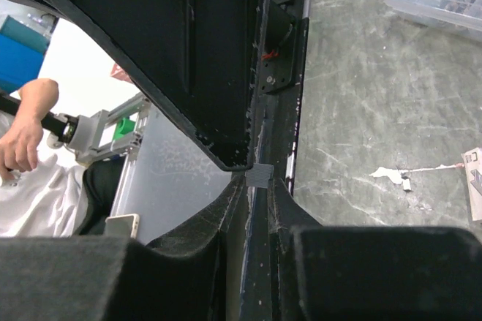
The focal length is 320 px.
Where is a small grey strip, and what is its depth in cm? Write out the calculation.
Location: (259, 175)
Edge pixels: (257, 187), (259, 163)
Apparent size = sqrt((259 - 257)^2 + (187 - 163)^2) = 24 px
Physical size: about 1.2 cm
Distance from the camera = focal length * physical size / apparent size = 320 * 1.2 / 24 = 16.0 cm
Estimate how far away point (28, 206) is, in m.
0.935
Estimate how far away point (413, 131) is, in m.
0.308
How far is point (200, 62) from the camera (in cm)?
10.6
